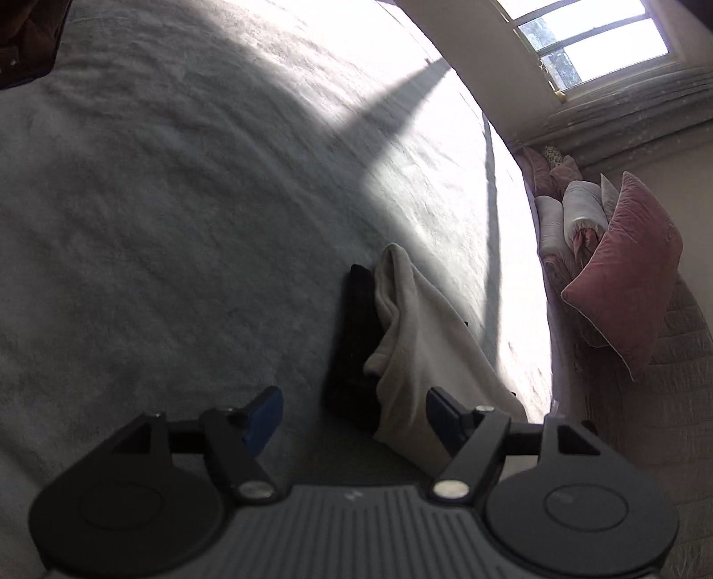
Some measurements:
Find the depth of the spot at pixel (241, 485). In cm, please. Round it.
About 6 centimetres.
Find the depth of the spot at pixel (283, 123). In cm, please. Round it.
About 22 centimetres.
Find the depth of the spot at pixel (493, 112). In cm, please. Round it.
About 189 centimetres.
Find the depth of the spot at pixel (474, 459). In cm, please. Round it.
About 7 centimetres.
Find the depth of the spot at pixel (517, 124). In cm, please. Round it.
About 188 centimetres.
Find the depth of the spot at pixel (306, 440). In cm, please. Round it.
About 17 centimetres.
